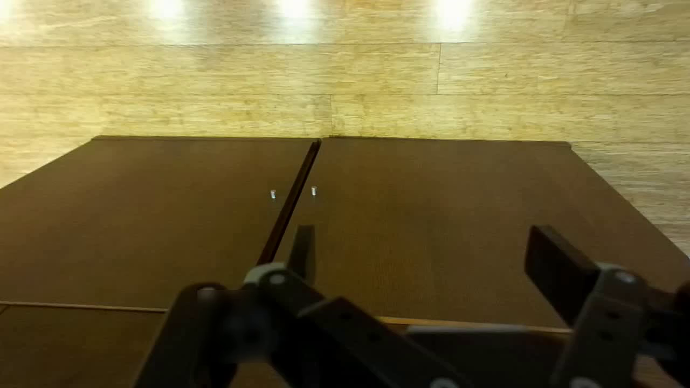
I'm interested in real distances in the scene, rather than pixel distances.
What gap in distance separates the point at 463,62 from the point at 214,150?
746 mm

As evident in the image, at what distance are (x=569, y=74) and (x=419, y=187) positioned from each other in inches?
22.70

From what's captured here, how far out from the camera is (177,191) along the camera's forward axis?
91.1 centimetres

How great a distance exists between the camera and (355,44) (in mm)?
1093

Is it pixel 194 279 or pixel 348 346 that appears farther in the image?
pixel 194 279

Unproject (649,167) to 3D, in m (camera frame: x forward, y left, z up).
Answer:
(1.210, -0.925, 0.088)

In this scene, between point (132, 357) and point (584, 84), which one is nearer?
point (132, 357)

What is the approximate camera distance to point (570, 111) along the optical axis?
1.142 metres

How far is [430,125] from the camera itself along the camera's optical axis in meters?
1.188

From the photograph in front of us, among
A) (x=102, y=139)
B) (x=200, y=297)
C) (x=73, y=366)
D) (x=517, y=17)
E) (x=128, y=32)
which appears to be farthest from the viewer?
(x=102, y=139)

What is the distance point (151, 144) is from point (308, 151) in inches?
19.15

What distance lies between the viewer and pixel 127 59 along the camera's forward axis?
1.170 m

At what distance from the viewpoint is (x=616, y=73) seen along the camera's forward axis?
1.084m

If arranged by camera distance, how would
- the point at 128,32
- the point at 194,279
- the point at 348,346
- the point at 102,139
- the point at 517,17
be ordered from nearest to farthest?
the point at 348,346
the point at 194,279
the point at 517,17
the point at 128,32
the point at 102,139

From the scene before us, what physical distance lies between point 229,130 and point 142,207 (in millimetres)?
467

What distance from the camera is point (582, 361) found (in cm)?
7.5

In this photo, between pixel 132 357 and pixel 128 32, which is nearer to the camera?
pixel 132 357

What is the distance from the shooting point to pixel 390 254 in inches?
26.75

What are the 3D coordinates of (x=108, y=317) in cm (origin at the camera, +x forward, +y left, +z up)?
(56.9, 34.3, -17.4)

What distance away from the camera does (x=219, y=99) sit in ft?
3.937

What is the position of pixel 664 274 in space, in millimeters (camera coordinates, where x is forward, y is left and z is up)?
(633, -506, -125)

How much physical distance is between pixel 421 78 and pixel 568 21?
0.396 meters

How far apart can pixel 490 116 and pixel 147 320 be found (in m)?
1.012
